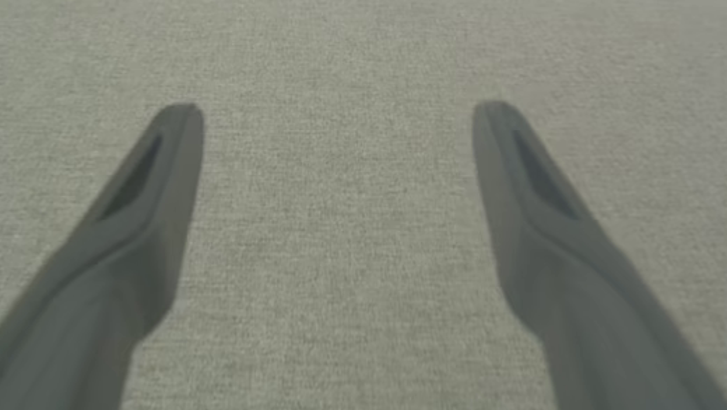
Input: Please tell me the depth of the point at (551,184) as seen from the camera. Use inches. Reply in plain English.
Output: Along the camera's viewing axis, the point at (551,184) is 3.4 in out.
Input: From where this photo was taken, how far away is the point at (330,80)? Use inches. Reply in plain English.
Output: The distance from the camera to the point at (330,80) is 13.0 in.
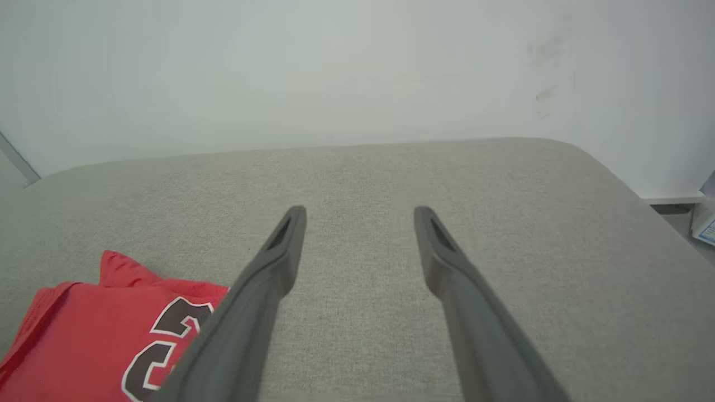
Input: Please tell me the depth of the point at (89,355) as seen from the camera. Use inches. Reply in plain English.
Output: Along the camera's viewing axis, the point at (89,355) is 7.8 in out.
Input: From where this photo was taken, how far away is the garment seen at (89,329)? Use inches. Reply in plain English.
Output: The distance from the camera to the garment seen at (89,329) is 8.5 in.
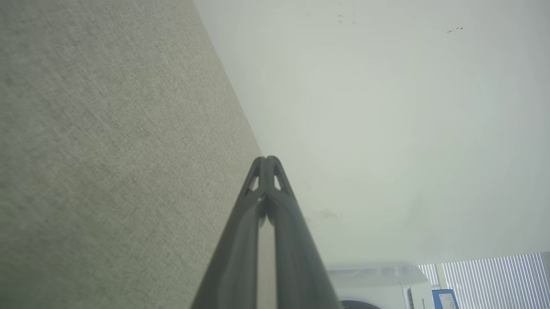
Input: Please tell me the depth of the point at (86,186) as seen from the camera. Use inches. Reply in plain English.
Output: Along the camera's viewing axis, the point at (86,186) is 5.1 in out.
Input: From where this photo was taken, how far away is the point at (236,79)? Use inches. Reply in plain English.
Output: The distance from the camera to the point at (236,79) is 23.1 in.
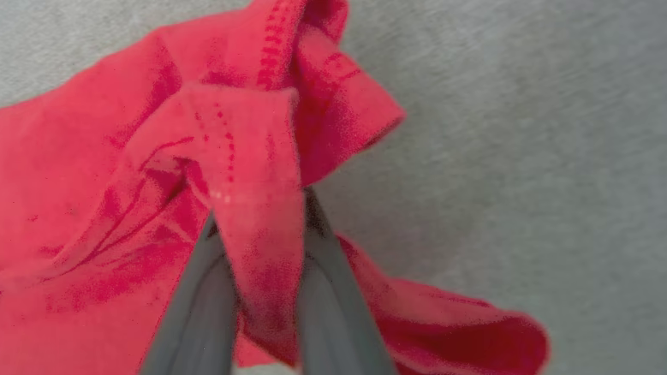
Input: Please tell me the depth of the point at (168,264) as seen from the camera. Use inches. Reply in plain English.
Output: Along the camera's viewing axis, the point at (168,264) is 6.3 in out.
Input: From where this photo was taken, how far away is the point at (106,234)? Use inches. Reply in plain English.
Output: The distance from the camera to the point at (106,234) is 6.1 in.
